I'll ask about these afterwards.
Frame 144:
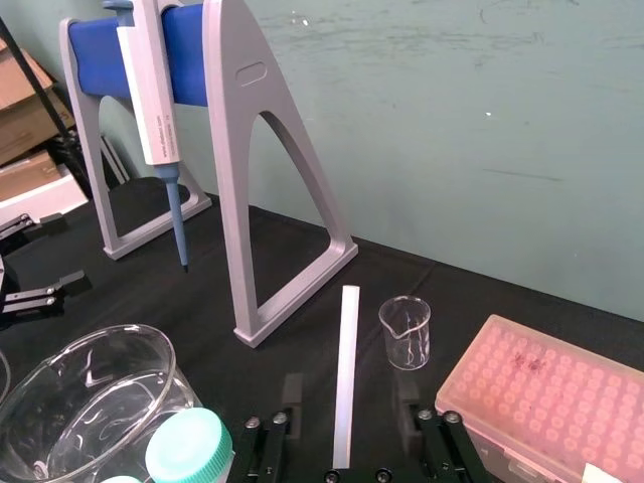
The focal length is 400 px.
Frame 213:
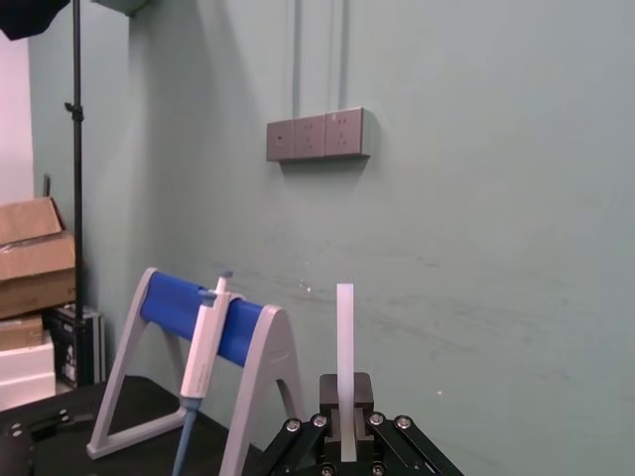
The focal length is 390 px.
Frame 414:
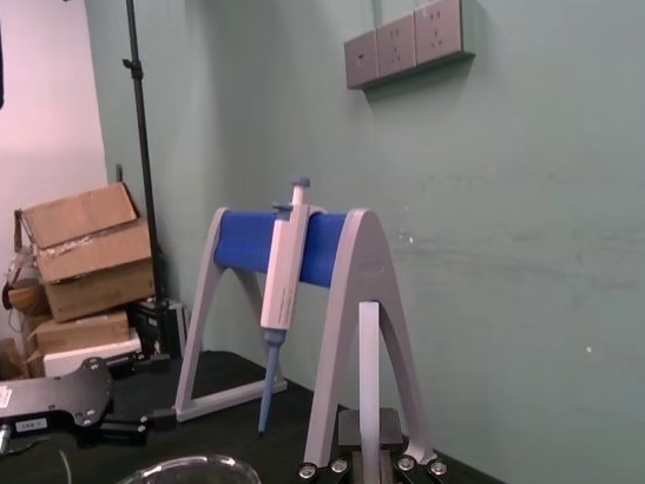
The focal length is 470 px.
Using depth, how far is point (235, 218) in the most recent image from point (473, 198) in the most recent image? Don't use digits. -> three hundred eighty millimetres
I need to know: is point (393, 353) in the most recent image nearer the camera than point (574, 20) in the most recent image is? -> yes
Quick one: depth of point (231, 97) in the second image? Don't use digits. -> one thousand seven millimetres
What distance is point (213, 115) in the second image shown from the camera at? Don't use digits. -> one thousand sixty millimetres
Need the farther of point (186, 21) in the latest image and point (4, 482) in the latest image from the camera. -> point (186, 21) in the latest image
